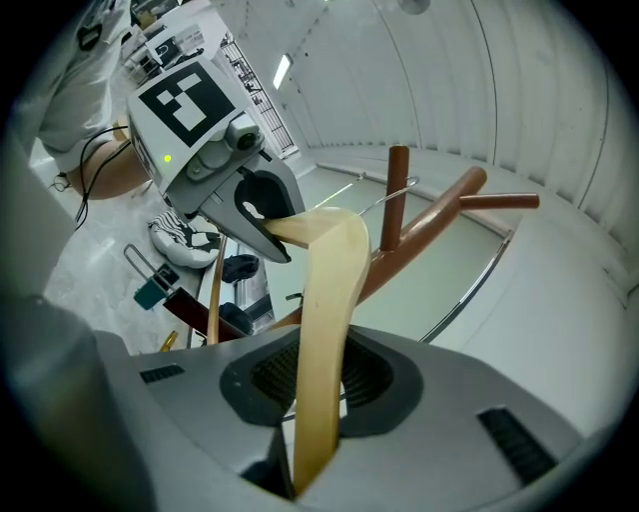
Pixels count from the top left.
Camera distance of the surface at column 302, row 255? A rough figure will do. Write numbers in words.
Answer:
one hundred thirty-three centimetres
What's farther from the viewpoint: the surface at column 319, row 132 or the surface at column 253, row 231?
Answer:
the surface at column 319, row 132
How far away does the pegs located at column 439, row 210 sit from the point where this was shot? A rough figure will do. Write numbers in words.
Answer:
fourteen centimetres
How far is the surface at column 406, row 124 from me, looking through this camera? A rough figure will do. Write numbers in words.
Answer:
one hundred fourteen centimetres
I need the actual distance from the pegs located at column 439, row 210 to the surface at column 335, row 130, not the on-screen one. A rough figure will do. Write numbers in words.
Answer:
three hundred three centimetres
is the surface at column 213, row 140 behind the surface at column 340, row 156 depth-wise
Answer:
no
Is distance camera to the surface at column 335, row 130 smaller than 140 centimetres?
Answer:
no
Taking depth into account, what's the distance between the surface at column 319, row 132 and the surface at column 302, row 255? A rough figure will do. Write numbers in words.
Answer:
three hundred seven centimetres
